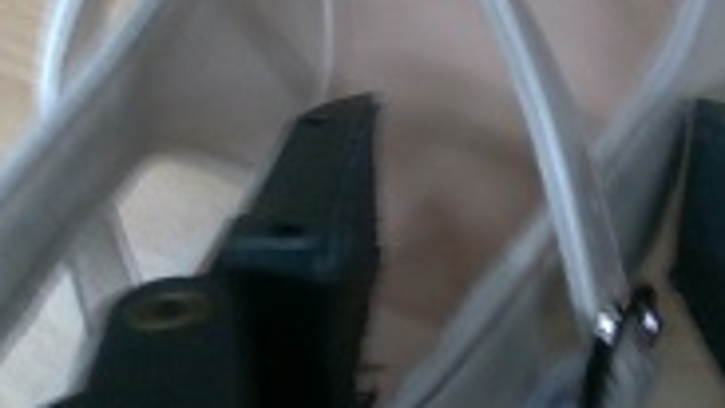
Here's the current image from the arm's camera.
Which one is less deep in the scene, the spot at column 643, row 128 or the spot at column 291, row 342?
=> The spot at column 291, row 342.
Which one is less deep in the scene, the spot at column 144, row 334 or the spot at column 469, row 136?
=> The spot at column 144, row 334.
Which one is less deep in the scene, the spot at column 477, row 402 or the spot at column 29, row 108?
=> The spot at column 477, row 402.
